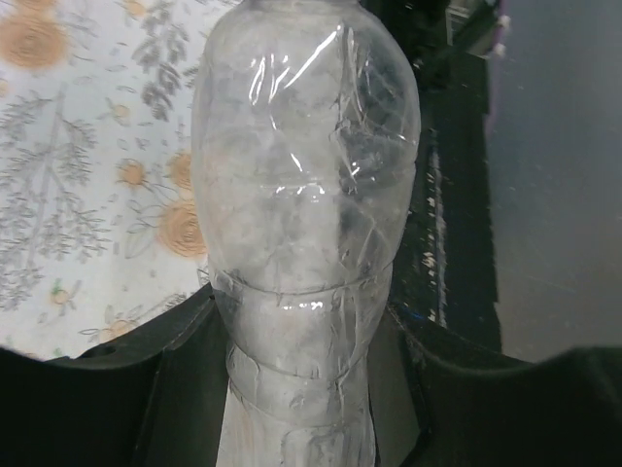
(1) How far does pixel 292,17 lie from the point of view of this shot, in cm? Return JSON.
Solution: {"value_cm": 7.5}
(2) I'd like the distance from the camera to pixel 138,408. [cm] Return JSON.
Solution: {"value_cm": 6.3}
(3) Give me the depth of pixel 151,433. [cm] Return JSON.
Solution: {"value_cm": 6.9}
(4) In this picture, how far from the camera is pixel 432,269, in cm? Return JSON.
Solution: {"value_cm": 30.8}
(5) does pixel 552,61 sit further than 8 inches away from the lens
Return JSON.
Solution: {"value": true}
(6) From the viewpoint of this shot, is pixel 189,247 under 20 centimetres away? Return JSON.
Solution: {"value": false}
